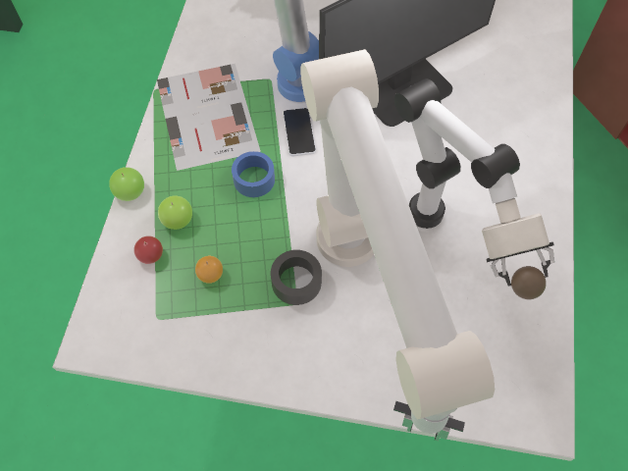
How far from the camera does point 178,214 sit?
60.81 inches

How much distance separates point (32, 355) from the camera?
2427mm

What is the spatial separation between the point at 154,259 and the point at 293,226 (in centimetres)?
32.5

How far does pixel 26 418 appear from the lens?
2.323 m

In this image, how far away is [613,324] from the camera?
2486mm

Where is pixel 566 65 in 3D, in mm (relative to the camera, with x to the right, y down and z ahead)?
(675, -455, 1840)

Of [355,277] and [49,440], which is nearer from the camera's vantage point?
[355,277]

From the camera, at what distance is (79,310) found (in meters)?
1.505

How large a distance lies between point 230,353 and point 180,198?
1.220 ft

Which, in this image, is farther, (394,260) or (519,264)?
(519,264)

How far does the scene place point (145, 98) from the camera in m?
2.972

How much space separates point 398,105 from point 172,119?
0.644 metres

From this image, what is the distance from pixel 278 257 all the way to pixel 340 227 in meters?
0.167

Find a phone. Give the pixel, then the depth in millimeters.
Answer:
(299, 131), 1724 millimeters

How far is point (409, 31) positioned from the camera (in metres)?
1.603

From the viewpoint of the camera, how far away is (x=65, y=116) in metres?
2.926

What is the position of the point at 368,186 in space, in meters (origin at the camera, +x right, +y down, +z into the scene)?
(0.092, -0.082, 1.160)

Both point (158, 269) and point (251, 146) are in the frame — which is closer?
point (158, 269)
